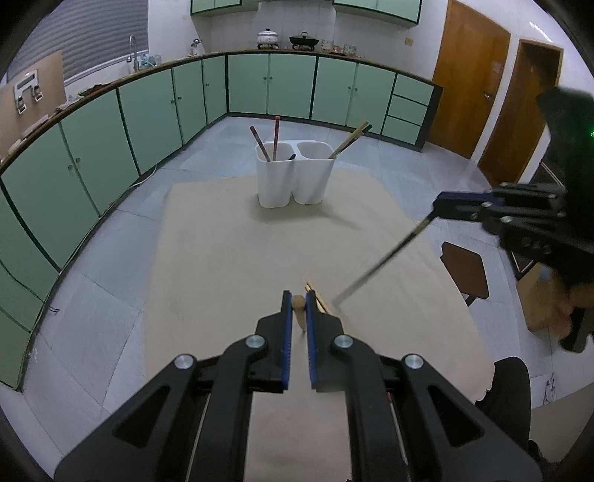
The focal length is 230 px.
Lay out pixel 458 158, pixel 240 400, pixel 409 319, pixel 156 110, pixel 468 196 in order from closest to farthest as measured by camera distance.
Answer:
pixel 240 400, pixel 468 196, pixel 409 319, pixel 156 110, pixel 458 158

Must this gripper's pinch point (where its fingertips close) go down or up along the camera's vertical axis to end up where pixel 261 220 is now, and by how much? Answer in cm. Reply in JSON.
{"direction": "up", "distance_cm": 8.1}

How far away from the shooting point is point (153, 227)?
1079 millimetres

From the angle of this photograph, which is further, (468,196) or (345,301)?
(345,301)

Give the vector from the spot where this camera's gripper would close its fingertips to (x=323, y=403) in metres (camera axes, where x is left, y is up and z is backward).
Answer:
(-0.035, -0.178, -0.118)

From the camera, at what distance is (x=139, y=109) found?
3.366 ft

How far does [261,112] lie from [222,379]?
2.548m

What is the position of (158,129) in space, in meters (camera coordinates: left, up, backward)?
(1.013, 0.830, -1.283)

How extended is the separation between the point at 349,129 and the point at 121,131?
2.008m

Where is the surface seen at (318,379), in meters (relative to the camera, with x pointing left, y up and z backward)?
(-0.007, -0.047, -0.069)

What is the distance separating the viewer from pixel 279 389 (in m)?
0.069

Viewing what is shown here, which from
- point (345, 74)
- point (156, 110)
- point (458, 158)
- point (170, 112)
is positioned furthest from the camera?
point (458, 158)

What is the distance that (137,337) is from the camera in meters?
0.701

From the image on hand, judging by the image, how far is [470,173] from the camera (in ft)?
6.476

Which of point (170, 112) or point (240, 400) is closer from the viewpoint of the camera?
point (240, 400)

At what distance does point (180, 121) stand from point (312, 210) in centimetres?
166.1

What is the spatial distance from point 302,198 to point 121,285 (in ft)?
3.147

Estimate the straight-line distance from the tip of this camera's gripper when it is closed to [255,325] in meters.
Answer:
0.213

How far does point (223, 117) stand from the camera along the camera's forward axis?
2167 mm

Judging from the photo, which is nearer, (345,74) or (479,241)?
(479,241)

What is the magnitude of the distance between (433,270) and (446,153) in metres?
2.638

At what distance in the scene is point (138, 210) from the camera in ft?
3.782

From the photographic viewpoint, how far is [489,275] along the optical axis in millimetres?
1048

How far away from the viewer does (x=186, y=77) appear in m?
1.302

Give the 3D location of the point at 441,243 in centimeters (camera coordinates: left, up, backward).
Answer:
(-86.5, 0.3, -118.4)

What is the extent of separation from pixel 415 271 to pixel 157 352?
472mm

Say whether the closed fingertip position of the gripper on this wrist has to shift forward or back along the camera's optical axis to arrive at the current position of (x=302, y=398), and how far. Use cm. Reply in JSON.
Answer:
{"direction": "forward", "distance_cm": 12.2}
